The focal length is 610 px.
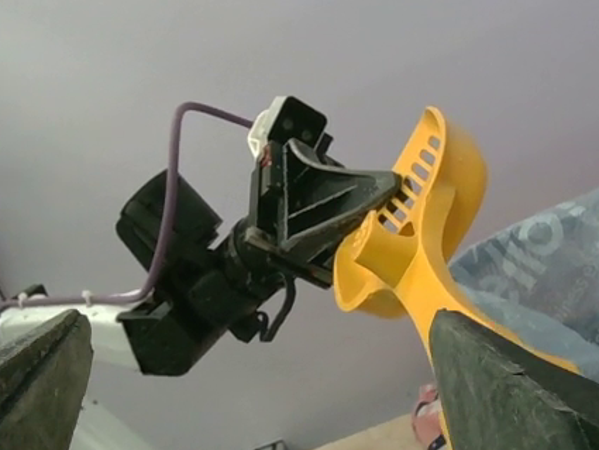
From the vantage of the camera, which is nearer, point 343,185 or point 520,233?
point 343,185

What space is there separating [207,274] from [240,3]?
47.6 centimetres

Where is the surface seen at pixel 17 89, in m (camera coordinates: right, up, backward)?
(-0.387, 0.186, -0.824)

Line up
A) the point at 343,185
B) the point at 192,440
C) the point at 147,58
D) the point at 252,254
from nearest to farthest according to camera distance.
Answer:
the point at 343,185 < the point at 252,254 < the point at 147,58 < the point at 192,440

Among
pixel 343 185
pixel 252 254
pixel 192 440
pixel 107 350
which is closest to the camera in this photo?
pixel 343 185

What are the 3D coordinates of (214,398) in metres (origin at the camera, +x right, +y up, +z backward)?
(-0.132, -0.270, -0.941)

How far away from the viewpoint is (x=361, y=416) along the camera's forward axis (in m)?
0.947

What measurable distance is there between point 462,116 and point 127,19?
18.49 inches

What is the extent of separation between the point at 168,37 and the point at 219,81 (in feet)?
0.287

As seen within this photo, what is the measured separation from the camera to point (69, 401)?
13.3cm

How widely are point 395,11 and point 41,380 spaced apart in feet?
2.555

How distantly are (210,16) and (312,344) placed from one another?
1.606 ft

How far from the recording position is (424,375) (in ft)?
3.057

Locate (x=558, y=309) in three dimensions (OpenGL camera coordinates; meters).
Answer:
(0.223, -0.073, -0.528)

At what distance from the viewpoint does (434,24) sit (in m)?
0.813

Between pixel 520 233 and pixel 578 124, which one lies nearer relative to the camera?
pixel 520 233

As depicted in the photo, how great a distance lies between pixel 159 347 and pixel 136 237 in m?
0.093

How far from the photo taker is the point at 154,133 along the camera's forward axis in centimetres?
84.0

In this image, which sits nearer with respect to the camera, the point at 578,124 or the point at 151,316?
the point at 151,316

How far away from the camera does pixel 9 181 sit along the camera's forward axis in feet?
2.801

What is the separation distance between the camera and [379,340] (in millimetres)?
918

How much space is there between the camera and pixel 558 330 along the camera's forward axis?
41.6cm

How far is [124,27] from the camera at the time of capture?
2.649 feet
